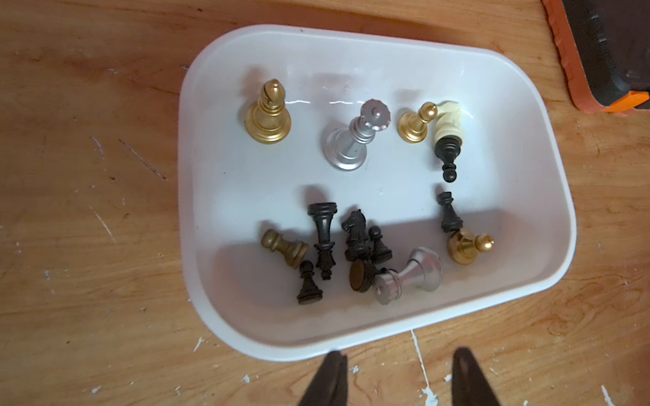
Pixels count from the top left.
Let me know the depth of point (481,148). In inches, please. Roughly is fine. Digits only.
12

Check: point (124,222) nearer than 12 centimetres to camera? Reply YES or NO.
NO.

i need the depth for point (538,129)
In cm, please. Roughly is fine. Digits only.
24

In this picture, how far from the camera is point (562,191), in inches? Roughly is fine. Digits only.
9

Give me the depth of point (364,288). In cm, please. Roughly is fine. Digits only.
24

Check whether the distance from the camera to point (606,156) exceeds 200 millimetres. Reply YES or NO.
YES.

